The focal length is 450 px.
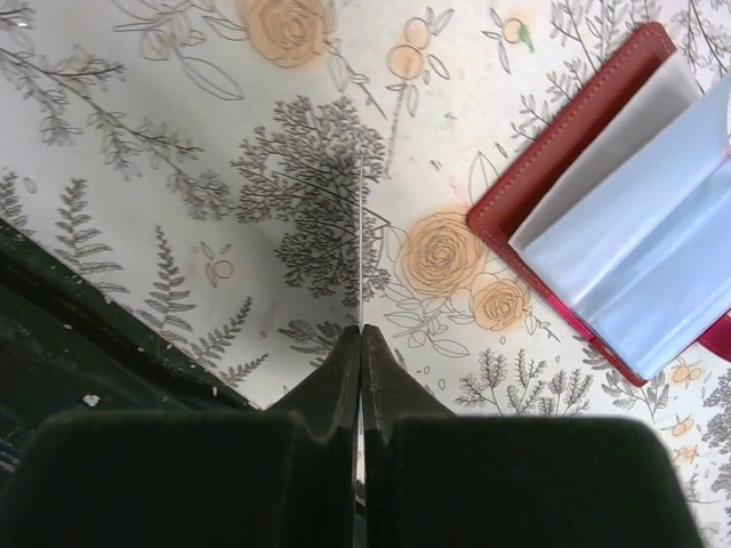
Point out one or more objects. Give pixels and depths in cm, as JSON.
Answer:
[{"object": "credit card", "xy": [361, 240], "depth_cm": 18.2}, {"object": "card holder", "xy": [626, 217], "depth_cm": 18.8}]

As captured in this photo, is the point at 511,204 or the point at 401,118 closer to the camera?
the point at 401,118

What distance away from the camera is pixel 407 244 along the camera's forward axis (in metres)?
0.187

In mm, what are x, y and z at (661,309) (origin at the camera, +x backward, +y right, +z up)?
(-221, 147, -16)

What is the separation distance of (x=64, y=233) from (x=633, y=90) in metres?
0.222

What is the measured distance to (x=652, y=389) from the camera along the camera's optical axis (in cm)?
26.2

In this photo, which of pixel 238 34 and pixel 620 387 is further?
pixel 620 387

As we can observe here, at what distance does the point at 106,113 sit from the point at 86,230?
41 mm

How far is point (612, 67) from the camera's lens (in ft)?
0.567

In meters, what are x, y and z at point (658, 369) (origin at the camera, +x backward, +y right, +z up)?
(-0.240, 0.158, -0.049)

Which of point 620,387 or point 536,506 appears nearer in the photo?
point 536,506

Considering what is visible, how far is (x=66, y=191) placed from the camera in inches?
5.94

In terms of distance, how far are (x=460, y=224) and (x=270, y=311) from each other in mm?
88

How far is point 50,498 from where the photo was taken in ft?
0.098

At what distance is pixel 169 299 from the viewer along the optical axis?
0.572 feet

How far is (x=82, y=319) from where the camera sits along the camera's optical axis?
174mm

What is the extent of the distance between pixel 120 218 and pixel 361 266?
92mm

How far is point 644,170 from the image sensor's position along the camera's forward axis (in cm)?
17.7
